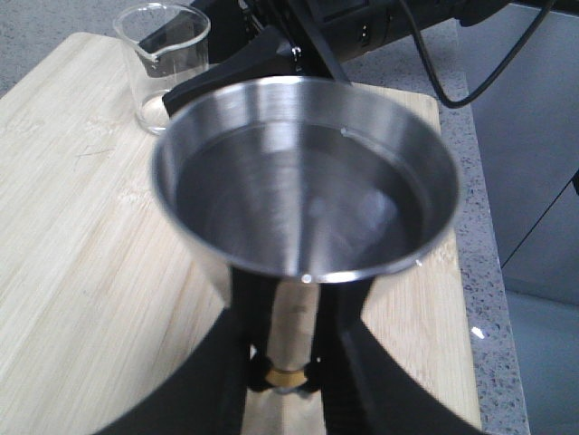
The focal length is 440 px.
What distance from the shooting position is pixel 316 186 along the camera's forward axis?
118mm

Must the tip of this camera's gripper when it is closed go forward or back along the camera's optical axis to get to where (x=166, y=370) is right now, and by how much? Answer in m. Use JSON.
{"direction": "forward", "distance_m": 0.057}

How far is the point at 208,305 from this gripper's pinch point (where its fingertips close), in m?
0.087

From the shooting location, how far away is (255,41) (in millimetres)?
235

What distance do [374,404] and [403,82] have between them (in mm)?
345

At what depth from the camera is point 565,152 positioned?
31.07 inches

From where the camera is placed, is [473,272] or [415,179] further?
[473,272]

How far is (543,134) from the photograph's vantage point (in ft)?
2.551

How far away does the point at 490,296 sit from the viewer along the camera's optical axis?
23.6cm

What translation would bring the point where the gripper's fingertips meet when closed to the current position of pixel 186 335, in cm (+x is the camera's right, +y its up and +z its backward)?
(-4.2, -2.3, -6.8)

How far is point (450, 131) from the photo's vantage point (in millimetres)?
335

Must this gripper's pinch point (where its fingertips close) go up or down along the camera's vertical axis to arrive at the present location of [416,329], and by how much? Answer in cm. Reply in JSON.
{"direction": "down", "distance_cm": 2.4}

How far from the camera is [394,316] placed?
0.657 feet

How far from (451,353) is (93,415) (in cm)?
14.2

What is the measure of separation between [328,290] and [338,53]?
22.1 cm

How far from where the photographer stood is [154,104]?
0.254 meters

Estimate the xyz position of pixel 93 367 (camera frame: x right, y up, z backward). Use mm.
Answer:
(-75, -64, -171)

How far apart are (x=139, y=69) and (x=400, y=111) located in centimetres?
16.8

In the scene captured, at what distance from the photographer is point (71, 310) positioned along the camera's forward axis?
0.610ft

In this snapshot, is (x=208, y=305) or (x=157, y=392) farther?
(x=208, y=305)

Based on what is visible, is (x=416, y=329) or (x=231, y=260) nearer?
(x=231, y=260)

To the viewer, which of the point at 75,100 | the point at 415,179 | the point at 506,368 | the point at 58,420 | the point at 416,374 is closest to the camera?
the point at 415,179

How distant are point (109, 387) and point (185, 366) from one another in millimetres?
109

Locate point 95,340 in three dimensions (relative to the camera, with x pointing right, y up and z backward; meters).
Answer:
(-0.077, -0.056, -0.179)

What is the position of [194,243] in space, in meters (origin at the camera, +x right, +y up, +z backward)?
(-0.016, -0.007, -0.073)

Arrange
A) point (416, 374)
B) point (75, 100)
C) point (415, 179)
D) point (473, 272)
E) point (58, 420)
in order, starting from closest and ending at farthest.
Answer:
point (415, 179) → point (58, 420) → point (416, 374) → point (473, 272) → point (75, 100)

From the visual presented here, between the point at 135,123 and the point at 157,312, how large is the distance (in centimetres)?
13.0
